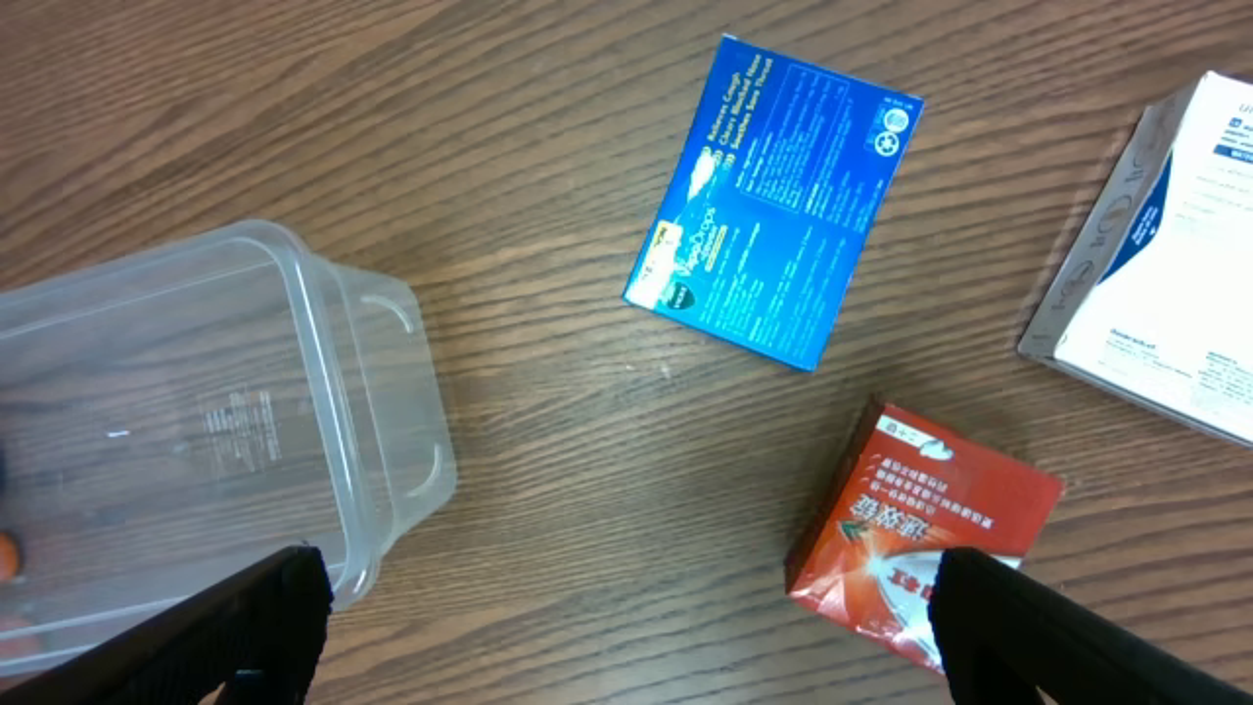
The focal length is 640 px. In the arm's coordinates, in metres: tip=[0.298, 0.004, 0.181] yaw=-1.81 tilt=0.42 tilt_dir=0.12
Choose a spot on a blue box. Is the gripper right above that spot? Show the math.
Blue box: pixel (797, 138)
Going straight down, the gripper lands at: (687, 411)
Error right in the picture ≈ 0.043 m
Error up in the picture ≈ 0.112 m
Picture right, in the arm's axes = (cos(yaw), sin(yaw)) = (cos(-1.81), sin(-1.81)) = (-0.237, -0.972)
Picture up, in the arm's axes = (-sin(yaw), cos(yaw)) = (0.972, -0.237)
Move = error right × picture right + error up × picture up = 0.043 × (-0.237, -0.972) + 0.112 × (0.972, -0.237) = (0.099, -0.068) m
New position = tip + move = (0.298, 0.004) + (0.099, -0.068) = (0.397, -0.064) m
Distance to move = √(0.099² + (-0.068)²) = 0.120 m
Lined up (within 0.02 m)? 0.120 ≥ 0.02, so no
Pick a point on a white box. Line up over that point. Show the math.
White box: pixel (1142, 324)
Going straight down, the gripper lands at: (687, 411)
Error right in the picture ≈ 0.161 m
Error up in the picture ≈ 0.041 m
Picture right, in the arm's axes = (cos(yaw), sin(yaw)) = (cos(-1.81), sin(-1.81)) = (-0.237, -0.972)
Picture up, in the arm's axes = (-sin(yaw), cos(yaw)) = (0.972, -0.237)
Move = error right × picture right + error up × picture up = 0.161 × (-0.237, -0.972) + 0.041 × (0.972, -0.237) = (0.002, -0.166) m
New position = tip + move = (0.298, 0.004) + (0.002, -0.166) = (0.300, -0.162) m
Distance to move = √(0.002² + (-0.166)²) = 0.166 m
Lined up to begin with (within 0.02 m)? 0.166 ≥ 0.02, so no
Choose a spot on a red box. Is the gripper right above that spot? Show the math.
Red box: pixel (932, 496)
Going straight down, the gripper lands at: (687, 411)
Error right in the picture ≈ 0.094 m
Error up in the picture ≈ -0.024 m
Picture right, in the arm's axes = (cos(yaw), sin(yaw)) = (cos(-1.81), sin(-1.81)) = (-0.237, -0.972)
Picture up, in the arm's axes = (-sin(yaw), cos(yaw)) = (0.972, -0.237)
Move = error right × picture right + error up × picture up = 0.094 × (-0.237, -0.972) + (-0.024) × (0.972, -0.237) = (-0.046, -0.086) m
New position = tip + move = (0.298, 0.004) + (-0.046, -0.086) = (0.252, -0.082) m
Distance to move = √((-0.046)² + (-0.086)²) = 0.098 m
Lined up (within 0.02 m)? 0.098 ≥ 0.02, so no
